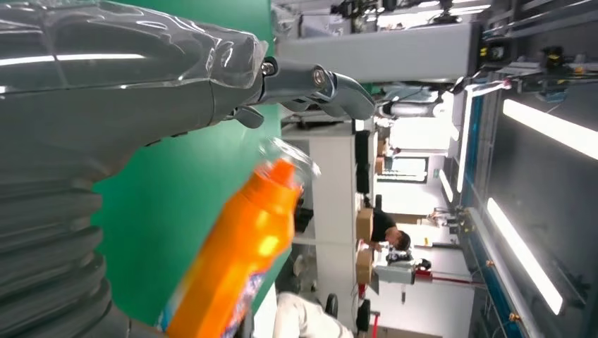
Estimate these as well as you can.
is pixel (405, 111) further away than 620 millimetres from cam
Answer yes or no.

yes

